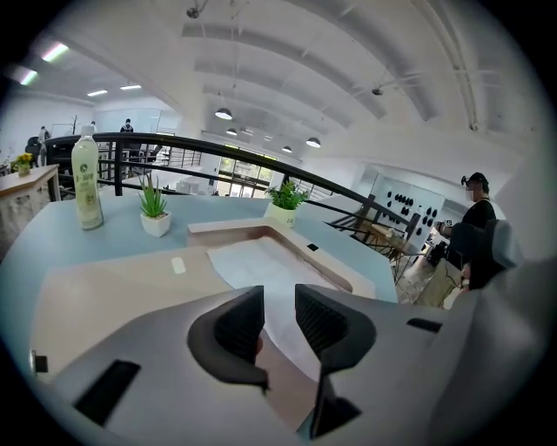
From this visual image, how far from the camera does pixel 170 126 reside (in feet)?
12.168

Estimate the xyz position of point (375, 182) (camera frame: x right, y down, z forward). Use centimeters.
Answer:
(386.2, -162.8, 449.4)

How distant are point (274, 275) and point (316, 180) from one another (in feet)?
3.316

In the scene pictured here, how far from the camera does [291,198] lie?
18.47 inches

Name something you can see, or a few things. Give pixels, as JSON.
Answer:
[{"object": "bottle", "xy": [85, 179]}]

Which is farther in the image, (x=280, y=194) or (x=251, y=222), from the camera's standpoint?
(x=280, y=194)

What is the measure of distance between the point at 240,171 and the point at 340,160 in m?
5.303

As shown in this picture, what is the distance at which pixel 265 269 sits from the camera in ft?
0.842

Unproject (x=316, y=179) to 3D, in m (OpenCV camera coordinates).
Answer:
(0.320, -0.370, 1.077)

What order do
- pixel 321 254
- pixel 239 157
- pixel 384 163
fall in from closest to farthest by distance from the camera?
1. pixel 321 254
2. pixel 239 157
3. pixel 384 163

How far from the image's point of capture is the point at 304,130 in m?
5.155

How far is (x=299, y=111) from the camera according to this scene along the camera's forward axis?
4.007m

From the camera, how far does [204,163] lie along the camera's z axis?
6441mm

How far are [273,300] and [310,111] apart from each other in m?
5.632

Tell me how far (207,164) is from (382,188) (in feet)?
28.272

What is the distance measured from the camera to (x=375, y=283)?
33.1 cm

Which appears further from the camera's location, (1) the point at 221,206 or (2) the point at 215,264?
(1) the point at 221,206

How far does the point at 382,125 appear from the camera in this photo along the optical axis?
2824 mm
